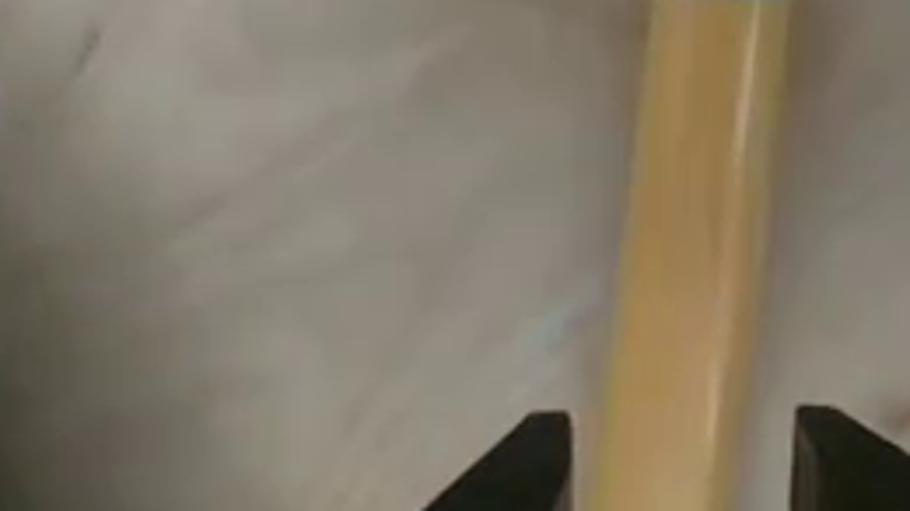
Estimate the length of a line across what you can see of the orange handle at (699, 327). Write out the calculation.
Real span ≈ 1.6 cm
Opposite edges: (617, 317), (752, 334)
Span in pixels = √((752 - 617)² + (334 - 317)²) = 136 px
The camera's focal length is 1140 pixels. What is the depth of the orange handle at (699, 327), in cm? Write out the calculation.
Distance = focal length × real span / span in pixels = 1140 × 1.6 / 136 = 13.4 cm
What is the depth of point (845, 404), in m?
0.144
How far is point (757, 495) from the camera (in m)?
0.151
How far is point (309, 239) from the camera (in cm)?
14.0
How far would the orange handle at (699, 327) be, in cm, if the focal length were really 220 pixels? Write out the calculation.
Distance = focal length × real span / span in pixels = 220 × 1.6 / 136 = 2.6 cm
